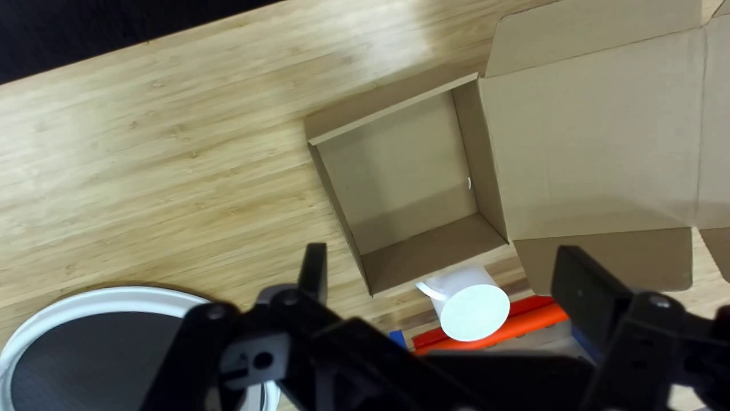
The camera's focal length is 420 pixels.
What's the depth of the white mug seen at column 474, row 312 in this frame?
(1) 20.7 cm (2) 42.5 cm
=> 2
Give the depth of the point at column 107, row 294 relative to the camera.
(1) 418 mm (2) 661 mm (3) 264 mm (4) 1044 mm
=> 1
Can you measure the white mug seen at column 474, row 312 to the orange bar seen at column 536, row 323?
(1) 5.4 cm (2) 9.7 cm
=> 2
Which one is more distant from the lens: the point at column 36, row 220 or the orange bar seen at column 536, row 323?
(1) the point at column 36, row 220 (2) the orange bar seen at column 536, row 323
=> 2
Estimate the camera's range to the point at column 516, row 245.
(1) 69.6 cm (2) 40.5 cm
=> 2
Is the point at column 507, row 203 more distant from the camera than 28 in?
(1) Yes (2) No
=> 2
